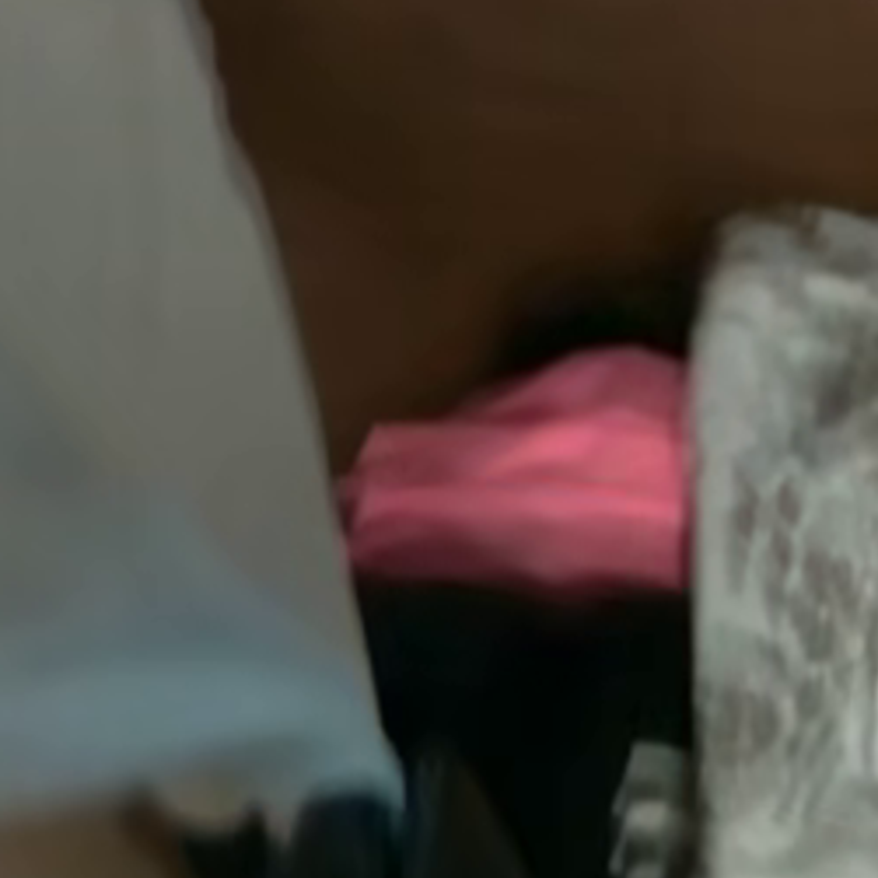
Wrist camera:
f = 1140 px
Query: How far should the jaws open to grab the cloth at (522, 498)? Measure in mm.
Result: 110mm
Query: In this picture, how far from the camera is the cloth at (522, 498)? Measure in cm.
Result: 37.1cm
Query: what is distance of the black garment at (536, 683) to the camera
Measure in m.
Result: 0.342m
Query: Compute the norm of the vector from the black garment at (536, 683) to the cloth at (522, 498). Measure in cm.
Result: 6.1cm
